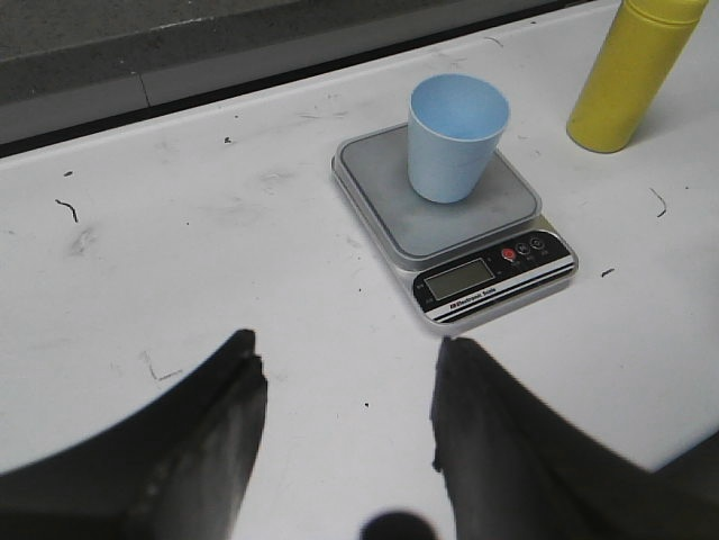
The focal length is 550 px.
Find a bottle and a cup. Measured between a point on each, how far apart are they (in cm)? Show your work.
Bottle: pixel (649, 30), depth ≈ 45.1 cm
Cup: pixel (457, 111), depth ≈ 45.0 cm
Gap in the image plane ≈ 16.9 cm
Depth gap = 45.1 − 45.0 = 0.1 cm
Total distance = √(gap in the image plane² + depth gap²) = √(16.9² + 0.1²) = 16.9 cm
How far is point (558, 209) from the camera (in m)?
0.515
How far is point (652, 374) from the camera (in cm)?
41.8
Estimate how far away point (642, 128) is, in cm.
59.0
